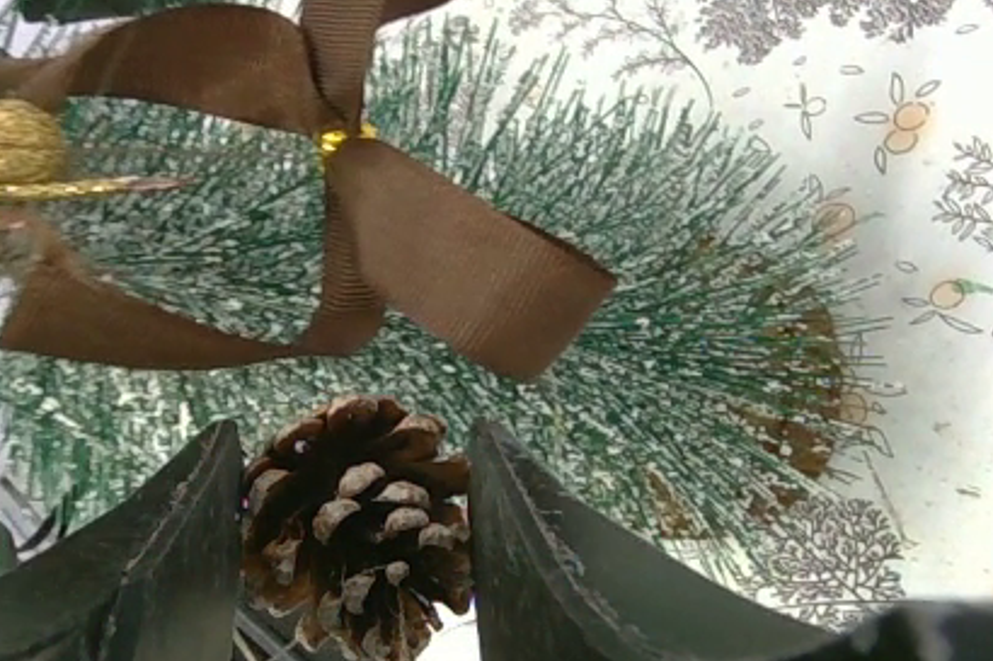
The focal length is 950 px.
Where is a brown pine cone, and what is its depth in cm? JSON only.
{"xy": [354, 529], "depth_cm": 14.0}
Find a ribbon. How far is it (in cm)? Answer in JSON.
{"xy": [417, 245], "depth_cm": 13.5}
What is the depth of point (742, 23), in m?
0.339
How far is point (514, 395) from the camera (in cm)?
19.6
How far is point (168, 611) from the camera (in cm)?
8.6
